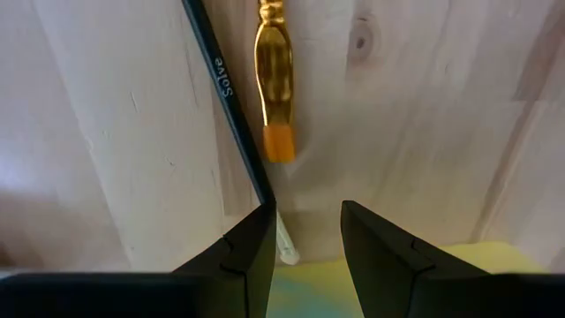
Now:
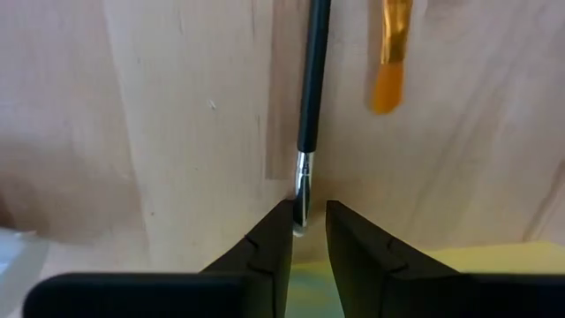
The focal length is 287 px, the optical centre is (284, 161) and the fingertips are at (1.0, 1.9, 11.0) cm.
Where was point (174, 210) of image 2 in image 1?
[150, 244]
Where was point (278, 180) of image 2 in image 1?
[237, 215]
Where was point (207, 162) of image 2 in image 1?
[173, 205]
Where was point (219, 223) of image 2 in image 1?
[190, 246]
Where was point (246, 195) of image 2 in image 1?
[212, 226]
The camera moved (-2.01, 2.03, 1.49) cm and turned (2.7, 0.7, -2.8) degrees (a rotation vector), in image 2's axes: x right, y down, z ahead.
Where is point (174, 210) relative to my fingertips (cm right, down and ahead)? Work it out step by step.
In image 1: (150, 244)
Lens distortion: small
Without the rotation = (150, 244) rotated by (-2.7, -0.7, 2.8) degrees = (139, 252)
Shift in y = 252 - 210 = 42 px
Pixels from centre = 252 - 161 = 91 px
Depth = (focal length × move down - pixels from centre × move ahead) / shift = (287 × 2.03 - 91 × 1.49) / 42 = (582.61 - 135.59) / 42 = 447.02 / 42 = 10.6 cm
Right of the camera = (x - centre x) × depth / focal length = (174 - 284) × 10.6 / 287 = -4.1 cm
Down from the camera = (y - centre y) × depth / focal length = (210 - 161) × 10.6 / 287 = 1.8 cm
Offset = (right, down, depth) - fingertips = (-4.1, 1.8, 10.6) - (1.0, 1.9, 11.0) = (-5.1, -0.1, -0.4) cm
Is that point where the fingertips would close? no
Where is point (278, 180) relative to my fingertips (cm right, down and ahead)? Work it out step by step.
In image 1: (237, 215)
Lens distortion: small
Without the rotation = (237, 215) rotated by (-2.7, -0.7, 2.8) degrees = (230, 227)
Shift in x = 230 - 278 = -48 px
Pixels from centre = 230 - 284 = -54 px
Depth = (focal length × move right - pixels from centre × move ahead) / shift = (287 × (-2.01) - (-54) × 1.49) / (-48) = (-576.87 - (-80.46)) / (-48) = -496.41 / (-48) = 10.3 cm
Right of the camera = (x - centre x) × depth / focal length = (278 - 284) × 10.3 / 287 = -0.2 cm
Down from the camera = (y - centre y) × depth / focal length = (180 - 161) × 10.3 / 287 = 0.7 cm
Offset = (right, down, depth) - fingertips = (-0.2, 0.7, 10.3) - (1.0, 1.9, 11.0) = (-1.2, -1.2, -0.7) cm
Is that point where the fingertips would close? maybe
